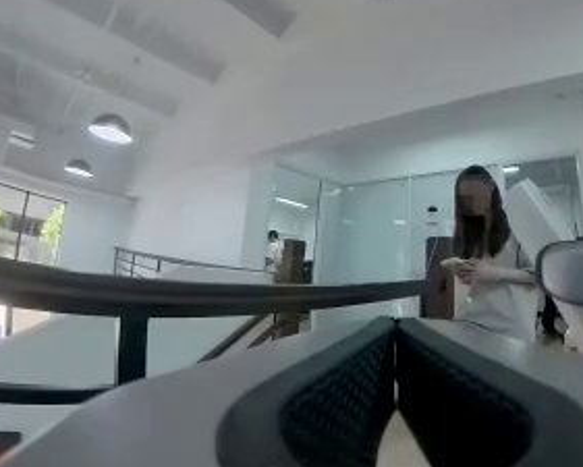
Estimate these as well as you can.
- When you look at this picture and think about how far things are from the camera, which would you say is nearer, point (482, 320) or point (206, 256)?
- point (482, 320)
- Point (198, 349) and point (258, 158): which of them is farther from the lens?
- point (258, 158)
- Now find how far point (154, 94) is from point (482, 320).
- approx. 5.4m
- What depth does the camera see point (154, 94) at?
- approx. 4.8m
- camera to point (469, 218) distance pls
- approx. 1.2m
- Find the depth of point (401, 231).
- approx. 4.0m
